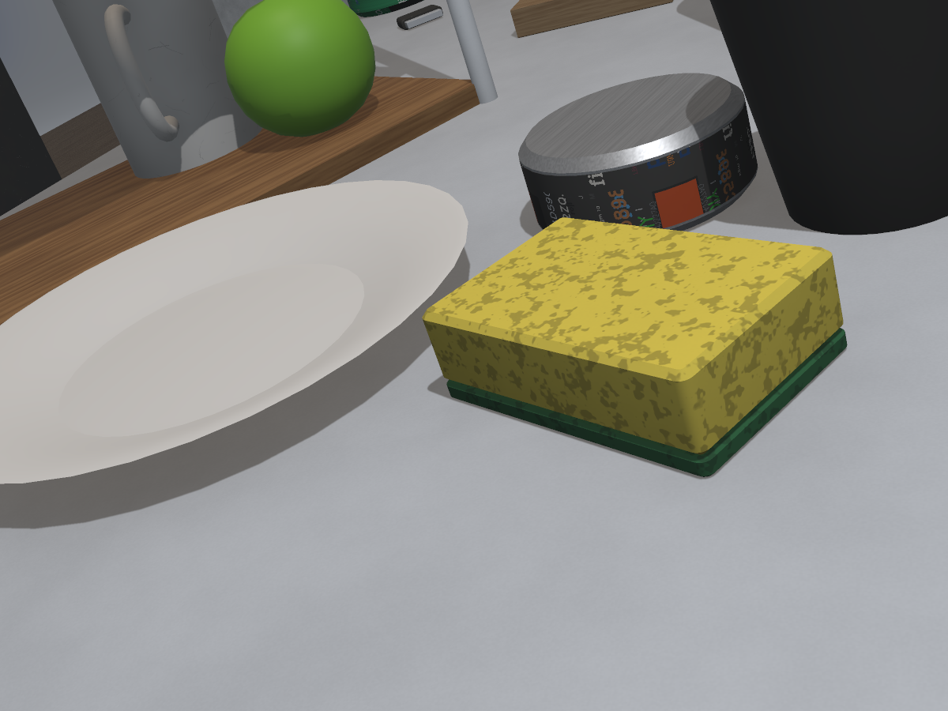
Input: Estimate the real-world distance between the mug seen at (171, 73) and the plug seen at (419, 16).
Output: It's about 286 mm.
Input: Depth to pixel (667, 234), please.
Output: Depth: 319 mm.
Input: how far apart the plate seen at (215, 322) and pixel (278, 288)
Output: It's about 29 mm.
Input: In this picture, how far from the camera is the mug seen at (171, 73)?
Output: It's roughly 610 mm from the lens.
Input: Checking: how far is pixel (776, 487) from my camera right now?
Output: 256 mm from the camera.
Input: At what distance from the camera does pixel (224, 440) appear?
Output: I'd estimate 359 mm.
Input: Let me know the depth of the plug seen at (419, 16).
Output: Estimated at 846 mm.
Input: Depth to the sponge seen at (642, 336), please.
Output: Looks like 272 mm.
